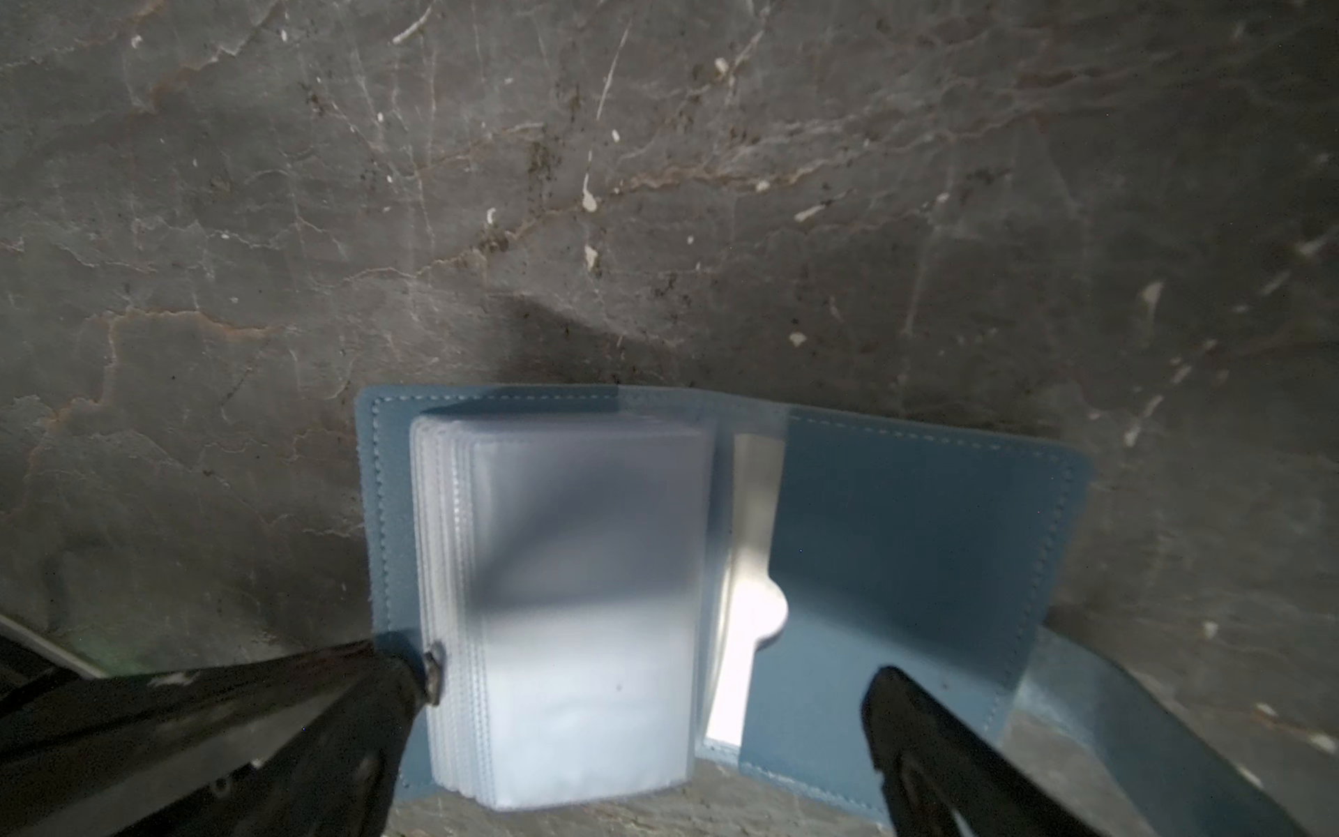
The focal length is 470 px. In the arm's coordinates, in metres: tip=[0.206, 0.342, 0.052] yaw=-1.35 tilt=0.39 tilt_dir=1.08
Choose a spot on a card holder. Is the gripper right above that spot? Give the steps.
Card holder: pixel (904, 521)
Spot straight below the gripper: (659, 629)
Offset right in the image ≈ 0.052 m
Offset up in the image ≈ 0.027 m
Image right, in the arm's axes = (cos(yaw), sin(yaw)) = (cos(-1.35), sin(-1.35)) = (0.219, -0.976)
Image up, in the arm's axes = (-sin(yaw), cos(yaw)) = (0.976, 0.219)
Move = offset right × image right + offset up × image up = 0.052 × (0.219, -0.976) + 0.027 × (0.976, 0.219) = (0.038, -0.045) m
New position = tip + move = (0.206, 0.342) + (0.038, -0.045) = (0.244, 0.297) m
Length of the move = √(0.038² + (-0.045)²) = 0.059 m
Lined up (within 0.02 m)? 0.059 ≥ 0.02, so no
